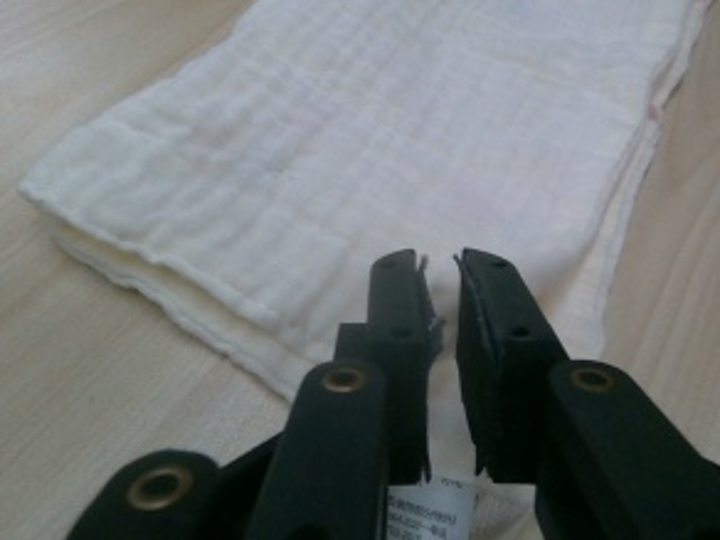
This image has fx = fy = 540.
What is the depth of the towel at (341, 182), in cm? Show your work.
True span ~ 18.3 cm
Opposite edges: (23, 182), (637, 182)
Apparent span = 637 - 23 = 614 px
Distance = focal length * true span / apparent span = 540 * 18.3 / 614 = 16.1 cm
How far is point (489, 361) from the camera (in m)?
0.076
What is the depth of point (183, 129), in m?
0.156
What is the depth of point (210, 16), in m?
0.192
